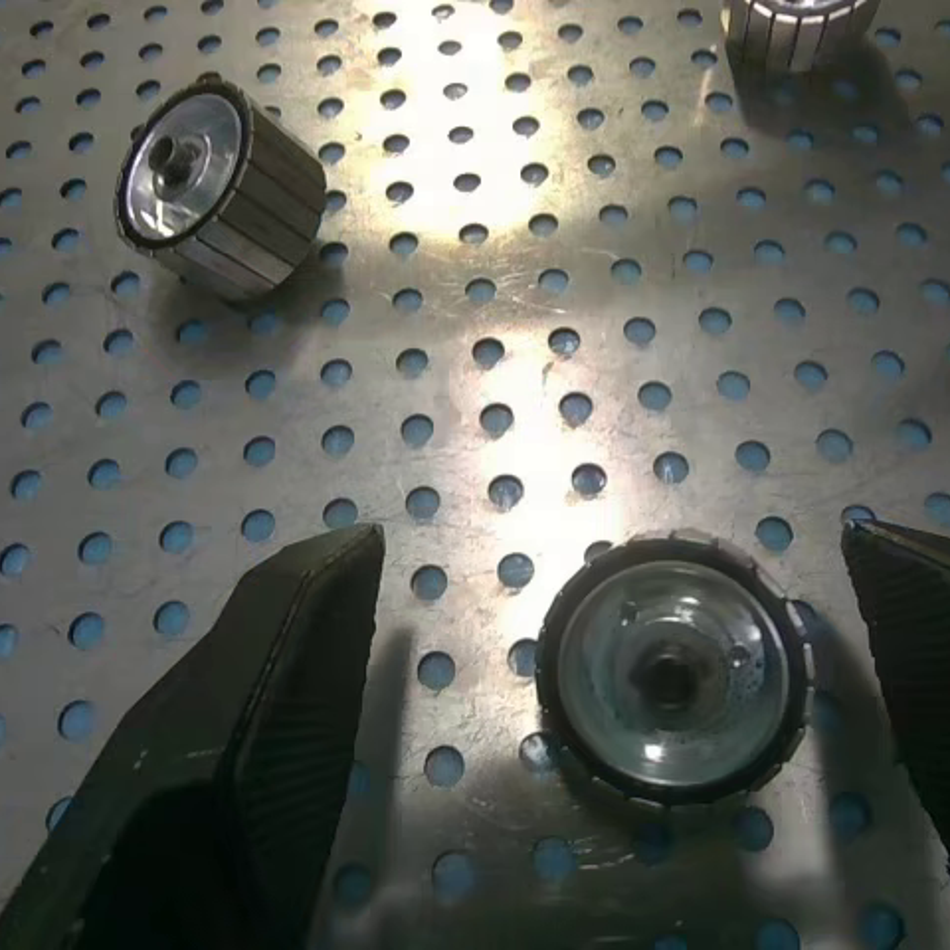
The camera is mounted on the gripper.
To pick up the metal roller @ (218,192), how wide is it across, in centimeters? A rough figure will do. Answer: Roughly 4cm.
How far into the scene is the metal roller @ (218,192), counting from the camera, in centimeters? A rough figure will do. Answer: Depth: 14cm.
